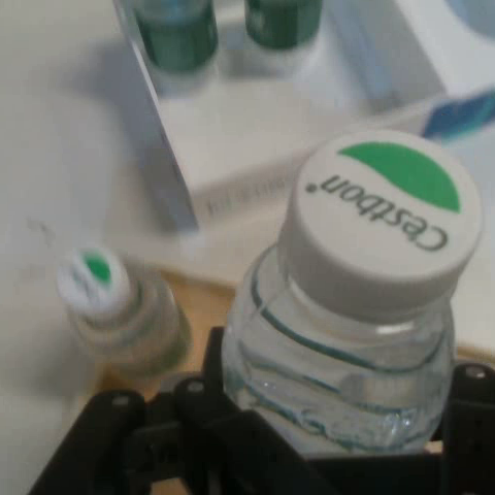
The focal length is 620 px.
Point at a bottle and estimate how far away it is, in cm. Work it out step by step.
Pixel: (130, 325)
Endpoints: (76, 335), (167, 287)
Apparent size = √((167 − 76)² + (335 − 287)²) = 103 px
Real size ≈ 5.6 cm
Depth = focal length × real size ÷ apparent size = 620 × 5.6 ÷ 103 = 33.7 cm
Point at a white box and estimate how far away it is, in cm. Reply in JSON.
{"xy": [424, 67], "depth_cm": 46.4}
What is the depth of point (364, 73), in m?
0.531
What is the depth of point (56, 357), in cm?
47.5
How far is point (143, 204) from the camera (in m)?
0.511
